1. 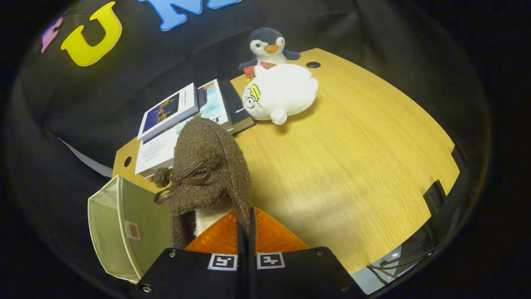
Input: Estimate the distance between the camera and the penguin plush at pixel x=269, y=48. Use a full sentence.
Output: The image puts the penguin plush at pixel x=269, y=48 at a depth of 0.359 m.
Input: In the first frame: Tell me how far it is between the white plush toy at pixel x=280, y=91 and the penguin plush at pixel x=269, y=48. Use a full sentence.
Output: Between the white plush toy at pixel x=280, y=91 and the penguin plush at pixel x=269, y=48, the distance is 0.155 m.
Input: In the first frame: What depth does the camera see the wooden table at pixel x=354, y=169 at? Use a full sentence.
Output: Seen from the camera, the wooden table at pixel x=354, y=169 lies at a depth of 0.300 m.
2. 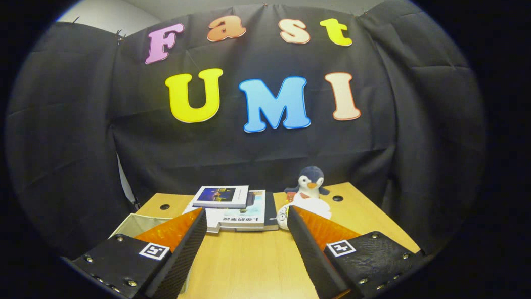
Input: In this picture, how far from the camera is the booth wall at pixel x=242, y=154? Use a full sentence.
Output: In this image, the depth of the booth wall at pixel x=242, y=154 is roughly 0.879 m.
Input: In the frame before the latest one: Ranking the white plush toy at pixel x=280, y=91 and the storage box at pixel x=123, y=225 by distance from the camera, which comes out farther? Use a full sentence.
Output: Comparing how far the white plush toy at pixel x=280, y=91 and the storage box at pixel x=123, y=225 are from the camera, the farther is the white plush toy.
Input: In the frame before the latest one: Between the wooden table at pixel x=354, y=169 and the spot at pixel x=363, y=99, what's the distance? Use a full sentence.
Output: A string stretched from the wooden table at pixel x=354, y=169 to the spot at pixel x=363, y=99 would measure 0.239 m.
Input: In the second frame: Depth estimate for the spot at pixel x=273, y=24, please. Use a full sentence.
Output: The depth at the spot at pixel x=273, y=24 is 0.709 m.
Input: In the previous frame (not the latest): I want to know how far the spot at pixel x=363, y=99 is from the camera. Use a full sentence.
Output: Along the camera's viewing axis, the spot at pixel x=363, y=99 is 0.382 m out.
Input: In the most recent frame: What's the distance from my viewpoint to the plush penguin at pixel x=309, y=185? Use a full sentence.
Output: The camera's distance to the plush penguin at pixel x=309, y=185 comes out to 0.620 m.
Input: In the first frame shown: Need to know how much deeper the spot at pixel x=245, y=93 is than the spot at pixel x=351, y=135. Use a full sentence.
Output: From the viewpoint, the spot at pixel x=245, y=93 is farther than the spot at pixel x=351, y=135 by approximately 0.063 m.
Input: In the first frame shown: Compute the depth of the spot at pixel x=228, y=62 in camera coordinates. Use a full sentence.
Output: The depth at the spot at pixel x=228, y=62 is 0.603 m.
